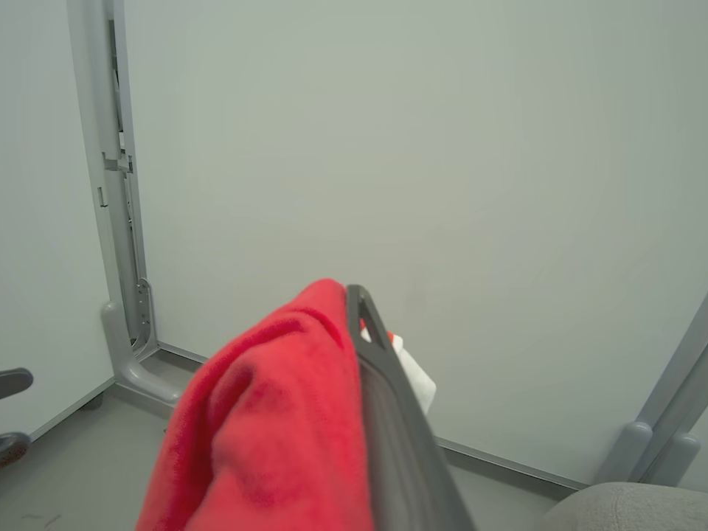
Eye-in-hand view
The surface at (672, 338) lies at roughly 53 centimetres from the camera.
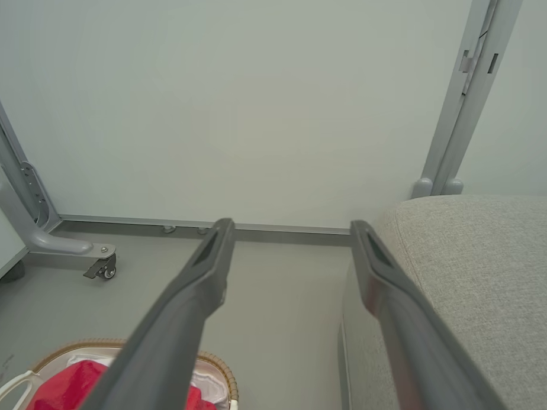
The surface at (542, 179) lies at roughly 62 centimetres from the camera.
